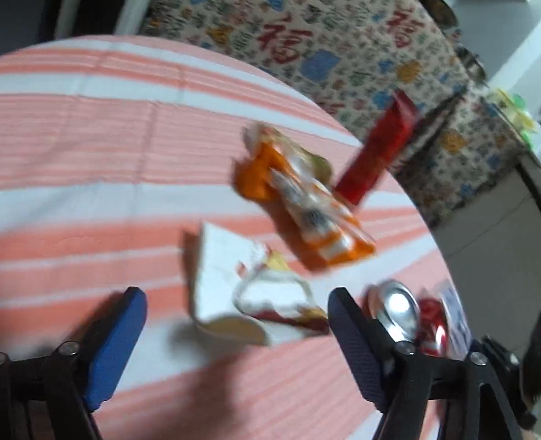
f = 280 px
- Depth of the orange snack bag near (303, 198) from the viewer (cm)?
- 18.6 cm
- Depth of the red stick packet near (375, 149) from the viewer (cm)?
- 21.4 cm
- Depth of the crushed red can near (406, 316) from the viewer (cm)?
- 19.1 cm
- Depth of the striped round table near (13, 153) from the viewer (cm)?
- 10.6 cm
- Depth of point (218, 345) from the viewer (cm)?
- 12.8 cm
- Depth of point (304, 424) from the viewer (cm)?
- 12.8 cm
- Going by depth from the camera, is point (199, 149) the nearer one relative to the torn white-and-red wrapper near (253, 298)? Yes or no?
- no
